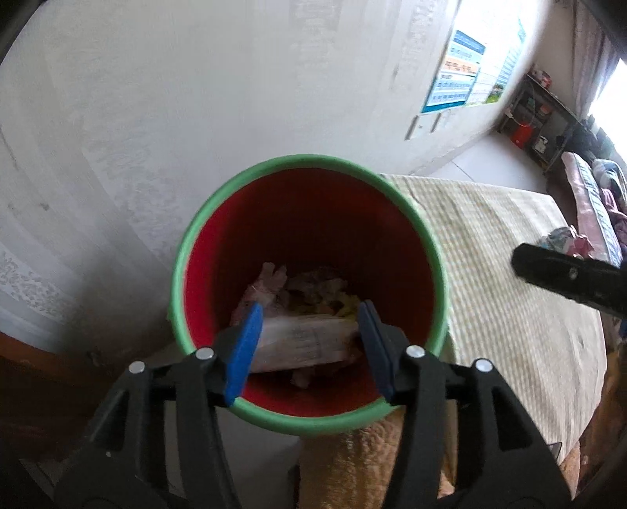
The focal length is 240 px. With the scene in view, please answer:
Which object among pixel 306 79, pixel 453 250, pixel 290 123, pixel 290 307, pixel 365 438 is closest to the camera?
pixel 365 438

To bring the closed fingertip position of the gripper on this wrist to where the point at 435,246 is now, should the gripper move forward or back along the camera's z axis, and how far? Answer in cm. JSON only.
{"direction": "forward", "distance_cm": 7.5}

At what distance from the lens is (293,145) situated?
370 mm

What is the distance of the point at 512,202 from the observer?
32.1 centimetres

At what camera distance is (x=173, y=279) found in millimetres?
177

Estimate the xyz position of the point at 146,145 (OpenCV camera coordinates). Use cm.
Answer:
(-18.7, -11.4, 20.5)

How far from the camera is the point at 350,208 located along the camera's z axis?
0.882ft

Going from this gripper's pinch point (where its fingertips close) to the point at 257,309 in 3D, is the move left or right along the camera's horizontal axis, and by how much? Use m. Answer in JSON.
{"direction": "left", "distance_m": 0.026}

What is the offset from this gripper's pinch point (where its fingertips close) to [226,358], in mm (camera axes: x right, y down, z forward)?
(-30, 5, -56)

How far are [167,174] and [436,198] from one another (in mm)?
352

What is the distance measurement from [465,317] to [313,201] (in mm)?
215

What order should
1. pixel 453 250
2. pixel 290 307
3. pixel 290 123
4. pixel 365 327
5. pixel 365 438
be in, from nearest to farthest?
pixel 365 327
pixel 365 438
pixel 453 250
pixel 290 123
pixel 290 307

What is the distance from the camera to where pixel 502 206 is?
0.312 metres

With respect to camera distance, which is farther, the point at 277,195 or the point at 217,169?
the point at 217,169

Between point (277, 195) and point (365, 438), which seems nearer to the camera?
point (365, 438)

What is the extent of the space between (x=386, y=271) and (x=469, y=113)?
3.493ft

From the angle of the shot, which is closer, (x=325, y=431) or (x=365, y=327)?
(x=365, y=327)

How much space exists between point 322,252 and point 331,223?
0.237ft

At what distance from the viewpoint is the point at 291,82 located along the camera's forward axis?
26.8cm

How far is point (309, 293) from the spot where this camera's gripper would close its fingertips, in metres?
0.266

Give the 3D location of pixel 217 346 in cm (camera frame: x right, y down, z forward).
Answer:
(-3.6, 3.8, 8.1)

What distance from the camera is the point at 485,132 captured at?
1351 mm

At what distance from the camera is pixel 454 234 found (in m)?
0.263

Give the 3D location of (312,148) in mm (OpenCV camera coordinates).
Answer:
(-1, -176, 408)

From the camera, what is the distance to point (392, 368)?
2.75 inches

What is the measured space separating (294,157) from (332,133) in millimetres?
221
